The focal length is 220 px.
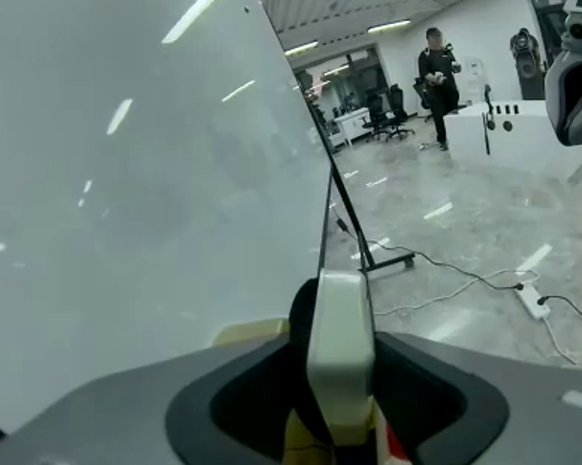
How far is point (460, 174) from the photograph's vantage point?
1942 millimetres

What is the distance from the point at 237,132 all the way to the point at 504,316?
51.37 inches

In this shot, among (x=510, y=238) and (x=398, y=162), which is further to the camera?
(x=398, y=162)

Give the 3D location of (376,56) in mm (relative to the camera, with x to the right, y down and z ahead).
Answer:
(1627, -3675, 3673)

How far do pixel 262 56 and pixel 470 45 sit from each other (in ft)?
16.334

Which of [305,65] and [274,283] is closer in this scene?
[274,283]

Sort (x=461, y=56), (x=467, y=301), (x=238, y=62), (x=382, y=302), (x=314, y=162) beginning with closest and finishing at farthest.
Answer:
(x=238, y=62)
(x=314, y=162)
(x=467, y=301)
(x=382, y=302)
(x=461, y=56)

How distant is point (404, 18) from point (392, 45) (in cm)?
68.3

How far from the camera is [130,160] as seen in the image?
0.140 metres

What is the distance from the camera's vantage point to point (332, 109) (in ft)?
13.826

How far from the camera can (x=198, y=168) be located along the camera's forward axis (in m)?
0.206

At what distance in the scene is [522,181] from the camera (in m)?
1.336

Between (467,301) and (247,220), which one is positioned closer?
(247,220)

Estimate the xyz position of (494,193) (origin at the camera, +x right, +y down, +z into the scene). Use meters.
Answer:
(1.735, -0.330, 1.446)

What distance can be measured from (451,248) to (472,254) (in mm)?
155

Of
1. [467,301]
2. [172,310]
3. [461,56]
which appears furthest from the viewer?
[461,56]

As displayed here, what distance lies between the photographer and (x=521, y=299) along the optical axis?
2.435 feet

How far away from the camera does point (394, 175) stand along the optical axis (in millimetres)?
2612

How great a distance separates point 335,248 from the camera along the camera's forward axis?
1.963 m

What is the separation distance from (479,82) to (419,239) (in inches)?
163.02

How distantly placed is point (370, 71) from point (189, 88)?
507.5 centimetres

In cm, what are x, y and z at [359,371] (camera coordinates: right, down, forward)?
(2.5, 5.4, 7.6)

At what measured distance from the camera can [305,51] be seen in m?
3.958
